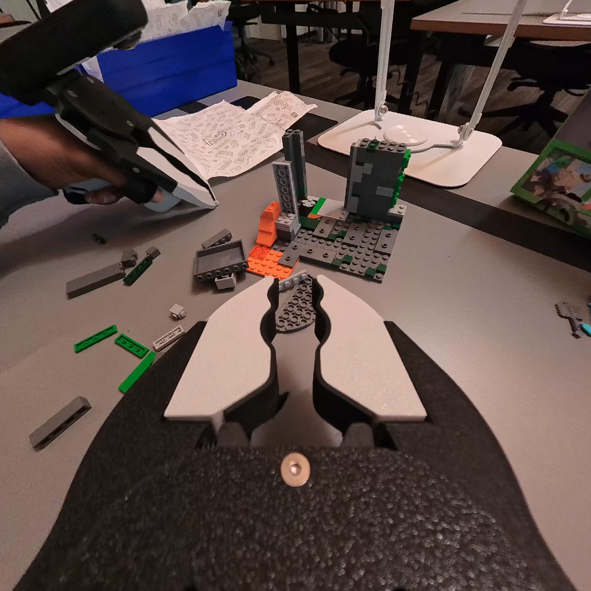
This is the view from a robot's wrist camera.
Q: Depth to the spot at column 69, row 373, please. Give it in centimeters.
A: I'd say 19.1 cm.
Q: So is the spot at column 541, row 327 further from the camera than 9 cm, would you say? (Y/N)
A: Y
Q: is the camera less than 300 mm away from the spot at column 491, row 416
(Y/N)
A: Y
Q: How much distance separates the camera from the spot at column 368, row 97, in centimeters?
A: Close to 196.2 cm.
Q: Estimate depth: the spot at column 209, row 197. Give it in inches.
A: Depth: 11.5 in.
